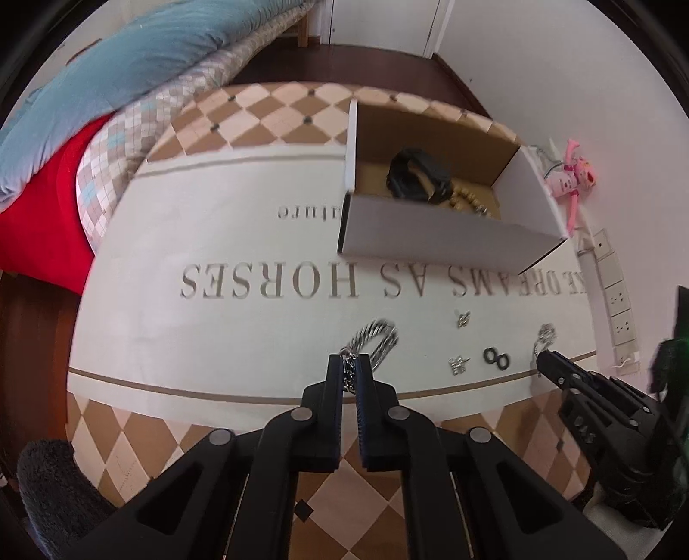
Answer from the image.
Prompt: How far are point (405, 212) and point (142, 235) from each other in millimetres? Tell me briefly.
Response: Around 236mm.

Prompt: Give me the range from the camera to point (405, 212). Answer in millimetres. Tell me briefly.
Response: Looks like 153mm.

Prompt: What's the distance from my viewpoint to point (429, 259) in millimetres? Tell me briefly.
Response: 206mm or so.

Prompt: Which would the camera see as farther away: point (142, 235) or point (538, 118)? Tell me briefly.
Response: Point (538, 118).

